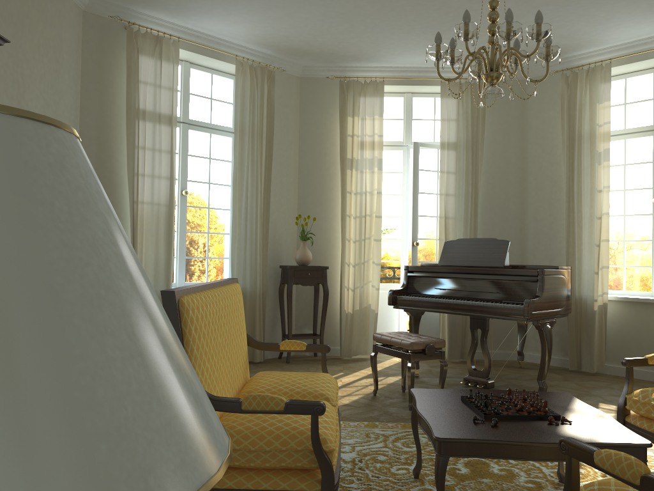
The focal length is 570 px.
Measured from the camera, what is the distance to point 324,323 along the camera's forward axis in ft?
22.0

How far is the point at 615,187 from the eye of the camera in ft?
21.5

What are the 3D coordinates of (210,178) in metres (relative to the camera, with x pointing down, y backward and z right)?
(-0.78, -6.62, -1.36)

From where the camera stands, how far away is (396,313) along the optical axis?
24.1 ft

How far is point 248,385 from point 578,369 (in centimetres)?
476

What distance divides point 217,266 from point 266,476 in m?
4.76

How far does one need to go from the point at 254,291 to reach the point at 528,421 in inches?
167

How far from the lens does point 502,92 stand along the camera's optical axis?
314 centimetres

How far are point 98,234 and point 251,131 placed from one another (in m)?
6.35

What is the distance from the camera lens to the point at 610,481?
1697 mm

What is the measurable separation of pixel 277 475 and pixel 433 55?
2.33 m

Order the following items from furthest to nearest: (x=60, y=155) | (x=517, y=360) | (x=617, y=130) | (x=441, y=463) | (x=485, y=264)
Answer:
(x=517, y=360) > (x=617, y=130) > (x=485, y=264) > (x=441, y=463) > (x=60, y=155)

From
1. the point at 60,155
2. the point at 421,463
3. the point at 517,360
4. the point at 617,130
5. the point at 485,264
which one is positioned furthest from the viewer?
the point at 517,360

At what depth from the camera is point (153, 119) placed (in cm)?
561

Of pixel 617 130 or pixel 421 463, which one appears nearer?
pixel 421 463

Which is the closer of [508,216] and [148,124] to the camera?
[148,124]

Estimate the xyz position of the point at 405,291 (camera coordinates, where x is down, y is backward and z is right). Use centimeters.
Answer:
(48, -582, 81)

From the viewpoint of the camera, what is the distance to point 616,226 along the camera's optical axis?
653cm

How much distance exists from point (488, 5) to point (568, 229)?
3.85 m

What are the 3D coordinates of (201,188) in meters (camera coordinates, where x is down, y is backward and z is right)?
(-0.66, -6.54, -1.45)

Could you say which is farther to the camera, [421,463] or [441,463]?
[421,463]

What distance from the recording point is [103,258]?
25cm

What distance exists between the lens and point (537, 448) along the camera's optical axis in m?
2.29
